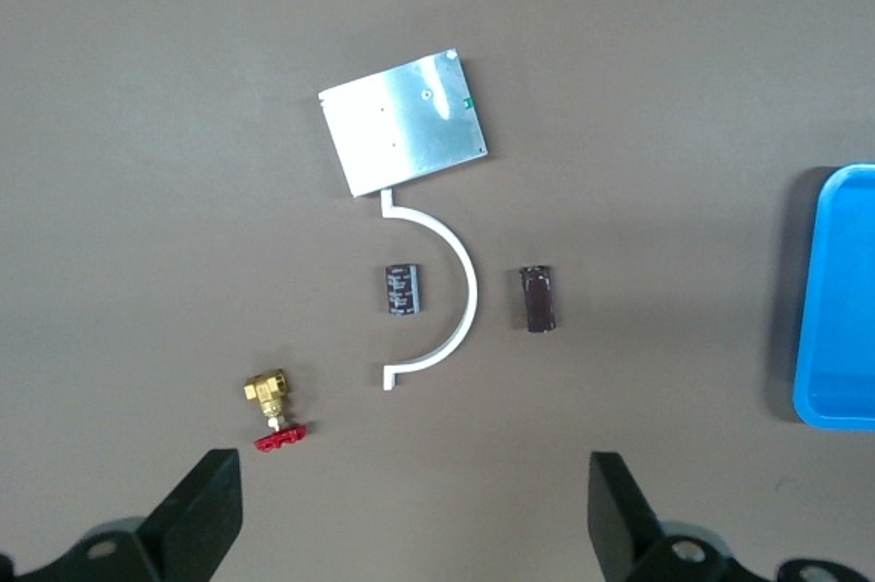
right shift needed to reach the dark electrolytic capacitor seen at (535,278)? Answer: Yes
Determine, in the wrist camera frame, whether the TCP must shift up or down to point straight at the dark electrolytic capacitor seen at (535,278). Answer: up
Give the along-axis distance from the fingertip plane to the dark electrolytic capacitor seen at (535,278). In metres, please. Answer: 0.401
